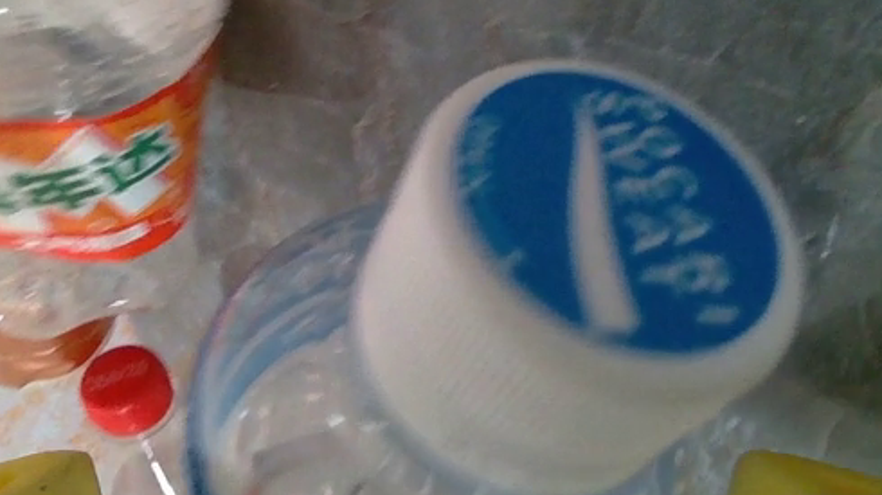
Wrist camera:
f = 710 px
Estimate the true distance between the blue bottle @ (452, 386) and the white-and-blue cap @ (580, 281).
Best guess: 1.3 cm.
To grasp the white-and-blue cap, what opening width is needed?
roughly 2.7 cm
